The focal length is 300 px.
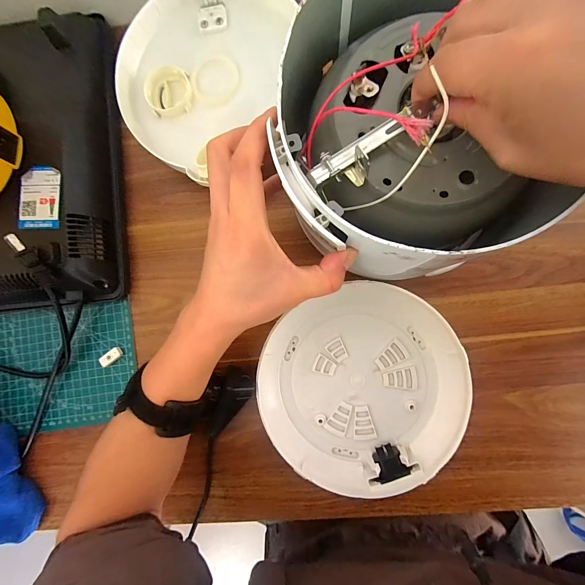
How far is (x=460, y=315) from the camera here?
32.4 cm

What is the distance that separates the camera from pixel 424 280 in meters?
0.332

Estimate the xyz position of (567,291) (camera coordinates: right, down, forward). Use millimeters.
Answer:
(291, -1, 319)

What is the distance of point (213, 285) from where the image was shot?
0.737 ft

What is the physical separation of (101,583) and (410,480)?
0.257 metres

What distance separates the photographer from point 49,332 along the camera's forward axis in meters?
0.364

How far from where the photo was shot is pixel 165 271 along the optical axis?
364mm

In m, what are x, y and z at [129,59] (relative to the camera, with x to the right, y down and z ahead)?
(-0.176, -0.252, 0.326)

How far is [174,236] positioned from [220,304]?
18.5 cm

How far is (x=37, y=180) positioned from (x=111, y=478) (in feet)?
0.996

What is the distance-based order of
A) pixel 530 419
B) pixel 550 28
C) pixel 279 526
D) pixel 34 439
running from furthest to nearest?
pixel 279 526 > pixel 34 439 > pixel 530 419 > pixel 550 28

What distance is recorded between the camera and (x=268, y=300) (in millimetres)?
223

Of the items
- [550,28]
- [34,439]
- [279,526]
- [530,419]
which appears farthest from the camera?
[279,526]

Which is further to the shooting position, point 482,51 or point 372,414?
point 372,414

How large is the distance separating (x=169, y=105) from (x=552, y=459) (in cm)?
55.6

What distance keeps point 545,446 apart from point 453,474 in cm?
9.7

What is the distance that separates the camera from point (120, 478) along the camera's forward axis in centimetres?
25.5

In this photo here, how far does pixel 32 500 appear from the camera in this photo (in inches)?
13.84

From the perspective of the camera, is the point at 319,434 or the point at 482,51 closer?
the point at 482,51

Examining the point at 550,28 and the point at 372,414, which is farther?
the point at 372,414

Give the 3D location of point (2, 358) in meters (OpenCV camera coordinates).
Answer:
(-0.348, 0.079, 0.362)

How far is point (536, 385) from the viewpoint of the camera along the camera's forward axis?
0.315 meters

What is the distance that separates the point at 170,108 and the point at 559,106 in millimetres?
348
